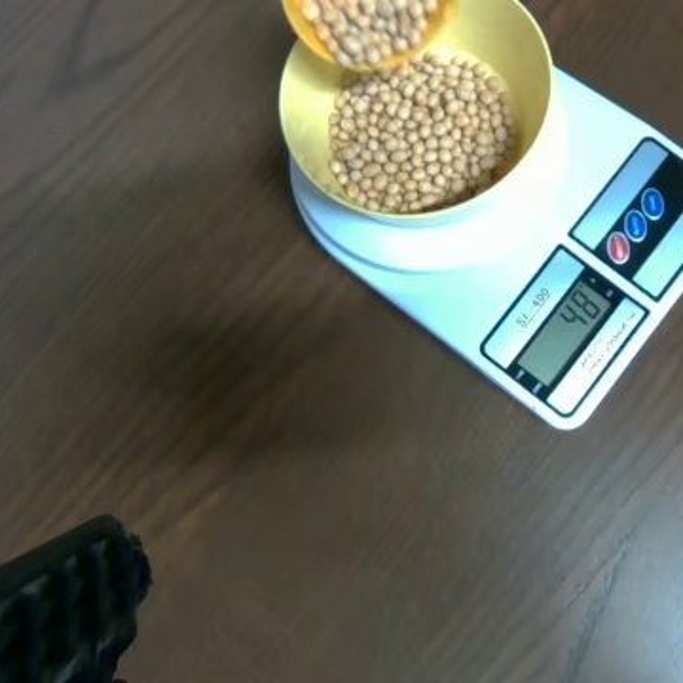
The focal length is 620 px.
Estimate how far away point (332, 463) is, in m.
0.316
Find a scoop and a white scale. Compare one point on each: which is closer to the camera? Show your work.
Scoop: at (427, 38), depth ≈ 26.6 cm
White scale: at (541, 283), depth ≈ 30.3 cm
Compare the depths: 26.6 < 30.3
Closer to the camera: scoop
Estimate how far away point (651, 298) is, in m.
0.301
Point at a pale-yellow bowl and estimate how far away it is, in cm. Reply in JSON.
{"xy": [492, 35], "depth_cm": 28.5}
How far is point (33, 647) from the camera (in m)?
0.071
